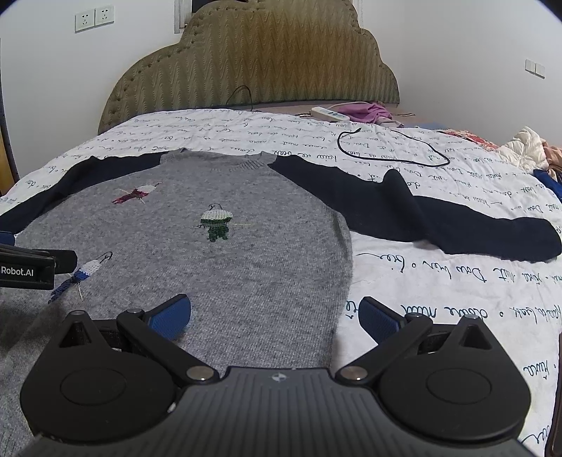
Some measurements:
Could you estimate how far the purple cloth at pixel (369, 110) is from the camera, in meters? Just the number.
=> 0.955
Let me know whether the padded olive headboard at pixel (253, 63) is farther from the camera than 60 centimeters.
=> Yes
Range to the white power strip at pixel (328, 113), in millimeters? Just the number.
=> 958
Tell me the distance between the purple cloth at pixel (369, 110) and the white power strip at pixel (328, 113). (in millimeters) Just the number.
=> 179
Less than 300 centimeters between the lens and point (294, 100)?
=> Yes
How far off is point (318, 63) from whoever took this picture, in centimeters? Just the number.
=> 125.4
